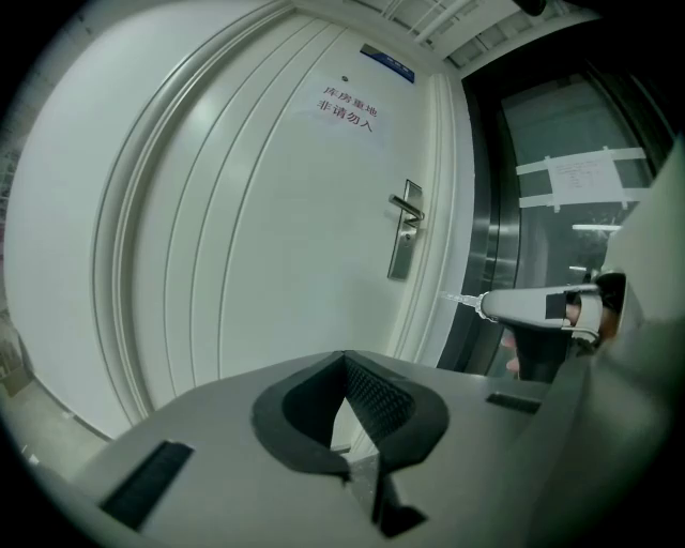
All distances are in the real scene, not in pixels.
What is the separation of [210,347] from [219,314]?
0.102 meters

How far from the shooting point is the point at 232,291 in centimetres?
34.1

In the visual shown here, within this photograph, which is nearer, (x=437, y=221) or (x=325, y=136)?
(x=325, y=136)

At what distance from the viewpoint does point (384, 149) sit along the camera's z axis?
1.440 feet

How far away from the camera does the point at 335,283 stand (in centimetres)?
42.9

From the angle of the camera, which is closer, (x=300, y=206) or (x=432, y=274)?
(x=300, y=206)

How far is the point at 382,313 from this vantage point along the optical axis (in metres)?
0.492

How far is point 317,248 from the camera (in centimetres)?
40.4

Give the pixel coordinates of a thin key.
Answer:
[465, 300]

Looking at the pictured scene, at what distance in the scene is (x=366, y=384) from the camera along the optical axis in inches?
3.14

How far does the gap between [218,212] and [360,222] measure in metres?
0.361

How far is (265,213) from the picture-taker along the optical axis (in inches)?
13.85

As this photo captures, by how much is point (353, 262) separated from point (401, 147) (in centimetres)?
44.4

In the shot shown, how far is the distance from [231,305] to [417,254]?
1.807ft

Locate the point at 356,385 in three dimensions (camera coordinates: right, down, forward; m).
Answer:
(0.008, 0.070, 0.088)

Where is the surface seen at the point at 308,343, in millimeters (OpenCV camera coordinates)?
(-96, 193, 418)

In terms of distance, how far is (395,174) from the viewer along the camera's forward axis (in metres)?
0.462

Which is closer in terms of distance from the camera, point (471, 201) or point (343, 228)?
point (343, 228)
